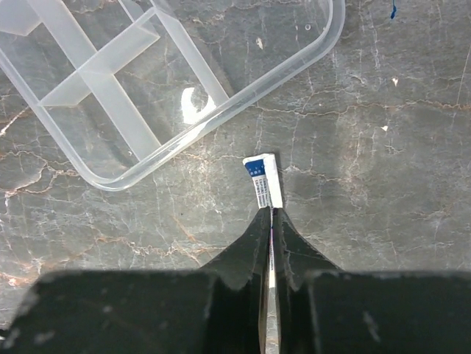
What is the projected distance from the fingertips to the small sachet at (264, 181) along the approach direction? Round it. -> ~3 centimeters.
